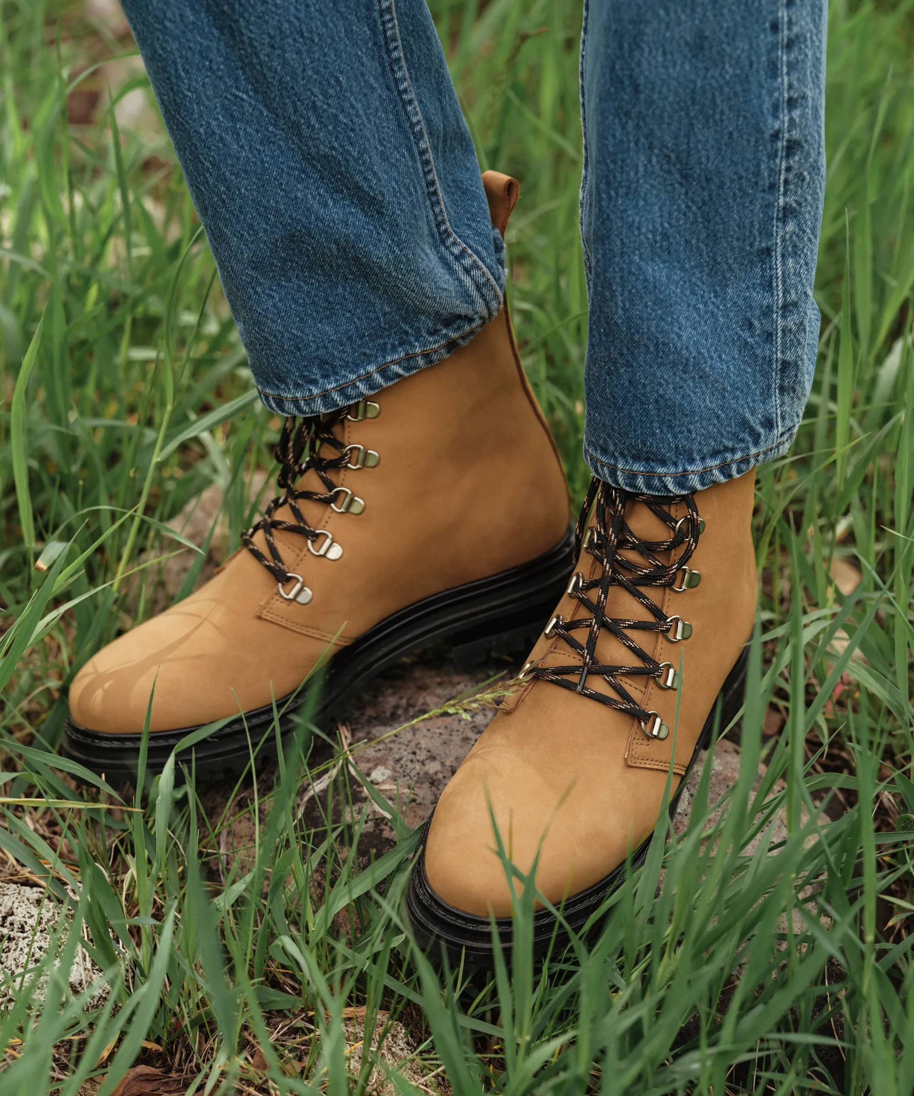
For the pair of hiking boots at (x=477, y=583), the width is 29cm.
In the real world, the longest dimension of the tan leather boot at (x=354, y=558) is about 27cm.
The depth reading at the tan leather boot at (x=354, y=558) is 70cm.
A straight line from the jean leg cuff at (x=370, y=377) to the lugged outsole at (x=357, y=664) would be 15cm long.
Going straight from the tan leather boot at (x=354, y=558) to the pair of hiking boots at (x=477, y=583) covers 7cm.
